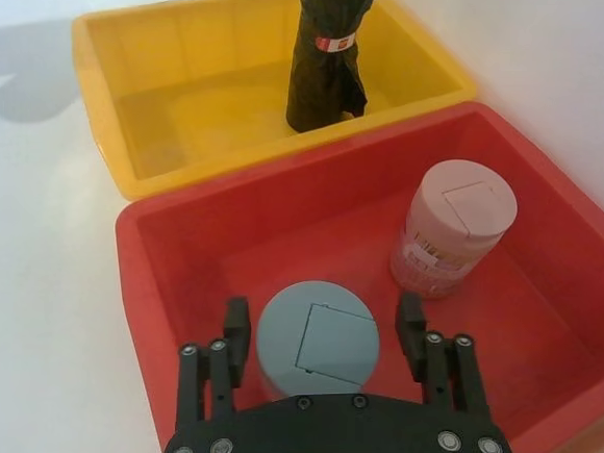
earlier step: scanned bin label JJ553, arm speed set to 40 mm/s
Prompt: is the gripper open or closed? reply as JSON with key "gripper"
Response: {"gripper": "open"}

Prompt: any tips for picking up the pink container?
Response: Grip it around its sides rather than by the lid, in case the lid comes off.

Prompt: Tell me the distance between the camera and the grey-lidded jar at column 316, row 338. Answer in m. Just the number.
Response: 0.157

Prompt: What's the depth of the point at column 32, row 61 in this frame? Answer in m. Just the number.
Response: 0.358

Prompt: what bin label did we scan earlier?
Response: The scanned bin label was JJ553.

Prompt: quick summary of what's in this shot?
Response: A red bin holding two round lidded containers sits beside a yellow bin with a dark wrapped item in it, with a black gripper in the foreground.

Prompt: What's the z-distance of the pink-lidded jar at column 455, row 228 from the camera? Answer in m. Just the number.
Response: 0.193

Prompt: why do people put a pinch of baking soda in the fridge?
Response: It helps absorb unwanted odors.

